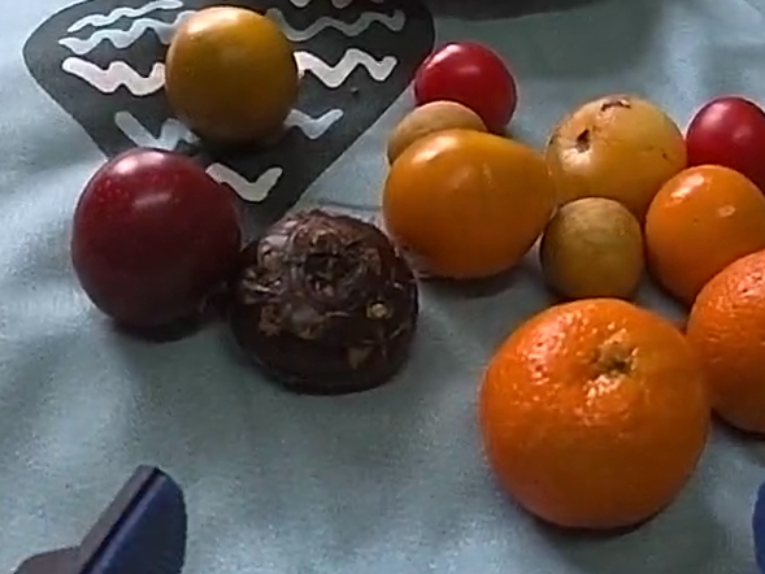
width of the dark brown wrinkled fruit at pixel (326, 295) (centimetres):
4
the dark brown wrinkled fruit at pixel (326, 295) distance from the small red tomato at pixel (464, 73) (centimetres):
9
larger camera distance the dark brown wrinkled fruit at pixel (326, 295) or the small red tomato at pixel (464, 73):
small red tomato
